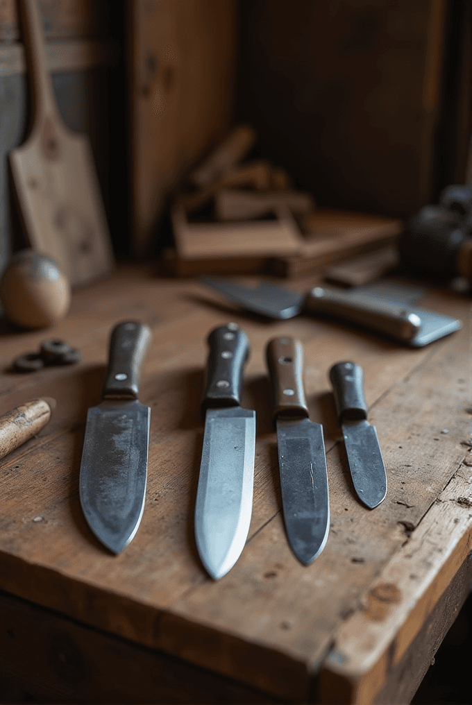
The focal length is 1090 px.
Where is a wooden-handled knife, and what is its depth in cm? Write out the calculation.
Location: (224, 456)
Edge pixels: (220, 576), (228, 323)
Span in the image = √((228 - 220)² + (576 - 323)²) = 253 px
Real span ≈ 18.7 cm
Depth = focal length × real span / span in the image = 1090 × 18.7 / 253 = 80.6 cm
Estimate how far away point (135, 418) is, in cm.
84.4
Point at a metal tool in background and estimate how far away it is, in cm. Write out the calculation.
Location: (343, 308)
Edge pixels: (203, 282), (459, 327)
Span in the image = √((459 - 203)² + (327 - 282)²) = 260 px
Real span ≈ 25.7 cm
Depth = focal length × real span / span in the image = 1090 × 25.7 / 260 = 107.7 cm
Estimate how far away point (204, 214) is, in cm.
133.4
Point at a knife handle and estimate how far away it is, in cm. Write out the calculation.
Location: (365, 311)
Edge pixels: (307, 296), (420, 327)
Span in the image = √((420 - 307)² + (327 - 296)²) = 117 px
Real span ≈ 11.3 cm
Depth = focal length × real span / span in the image = 1090 × 11.3 / 117 = 105.3 cm
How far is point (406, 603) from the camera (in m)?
0.698
